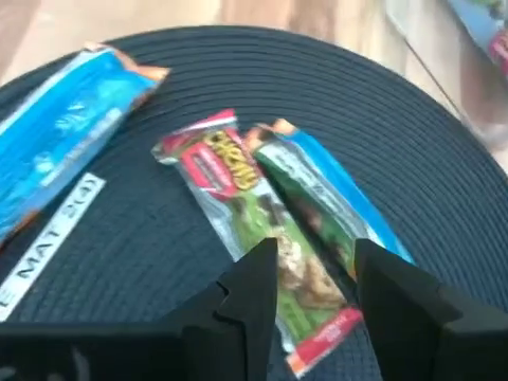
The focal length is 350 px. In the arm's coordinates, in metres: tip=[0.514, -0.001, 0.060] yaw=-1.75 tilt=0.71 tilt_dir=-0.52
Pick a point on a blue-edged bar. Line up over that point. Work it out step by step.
Blue-edged bar: at (337, 206)
Spot straight below the gripper: (267, 269)
Offset right in the picture ≈ 0.030 m
Offset up in the picture ≈ 0.030 m
Picture right, in the arm's axes = (cos(yaw), sin(yaw)) = (cos(-1.75), sin(-1.75)) = (-0.178, -0.984)
Picture up, in the arm's axes = (-sin(yaw), cos(yaw)) = (0.984, -0.178)
Move = offset right · picture right + offset up · picture up = 0.030 · (-0.178, -0.984) + 0.030 · (0.984, -0.178) = (0.024, -0.035) m
Goal = tip + move = (0.514, -0.001) + (0.024, -0.035) = (0.538, -0.036) m
Distance to move = √(0.024² + (-0.035)²) = 0.042 m
Lined up to begin with (within 0.02 m)? 0.042 ≥ 0.02, so no
